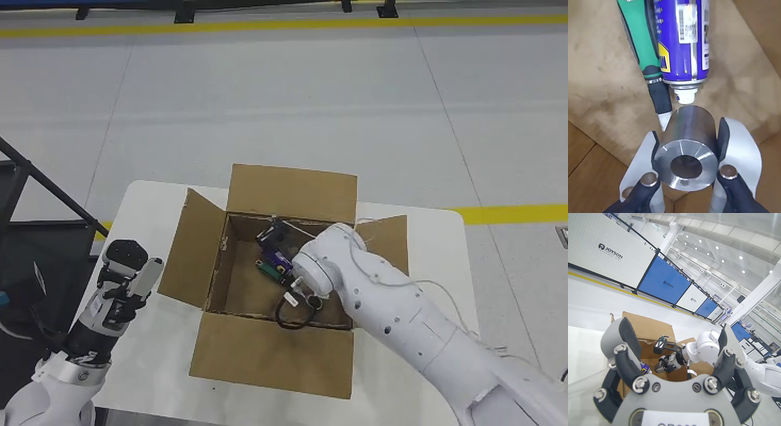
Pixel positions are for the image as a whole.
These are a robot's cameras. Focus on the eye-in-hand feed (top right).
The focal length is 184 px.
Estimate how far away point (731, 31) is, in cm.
18.3
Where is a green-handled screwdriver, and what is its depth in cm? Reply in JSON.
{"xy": [638, 35], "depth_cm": 15.9}
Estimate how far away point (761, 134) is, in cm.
24.1
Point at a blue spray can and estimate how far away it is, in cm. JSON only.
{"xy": [683, 28], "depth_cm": 14.2}
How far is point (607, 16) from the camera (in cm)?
17.2
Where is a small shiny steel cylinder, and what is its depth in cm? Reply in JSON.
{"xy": [687, 156], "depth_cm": 10.4}
